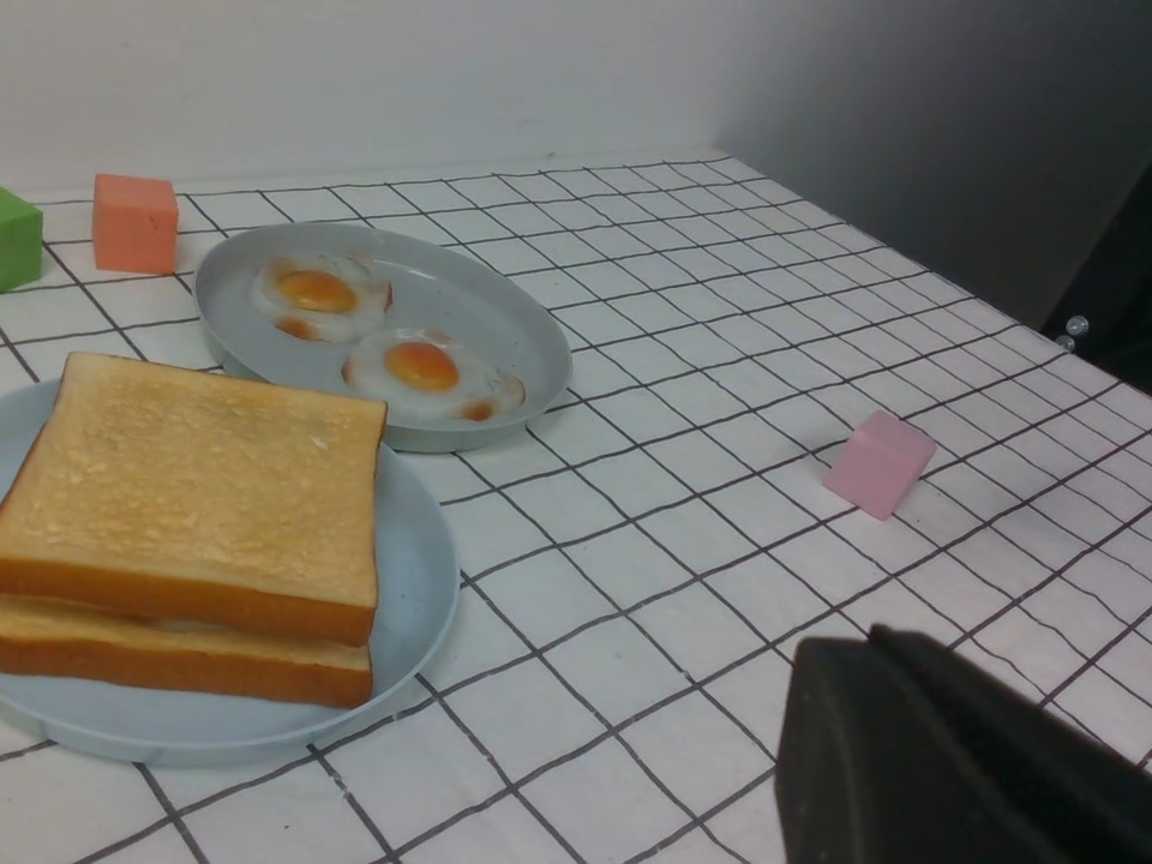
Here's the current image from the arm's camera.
[request] On a crowded shelf, which would be easier to squeeze into a gap, the toast at 185,514 or the pink block at 885,457?
[reply] The pink block.
[request] Between the pink block at 885,457 and the egg at 409,367, which would max() with key set to pixel x return, the egg at 409,367 or the pink block at 885,457?
[reply] The pink block.
[request] With focus locked on the pink block at 885,457, does the toast at 185,514 sit behind the focus or in front of the focus?
[reply] In front of the focus.
[request] If the toast at 185,514 and the egg at 409,367 swapped places, would the toast at 185,514 look smaller to the camera afterward?
[reply] Yes.
[request] From the viewpoint of someone looking back toward the camera, is the pink block at 885,457 right of the toast at 185,514?
[reply] No.
[request] Reading the image from its top edge downward, does the egg at 409,367 come before the toast at 185,514?
[reply] Yes.
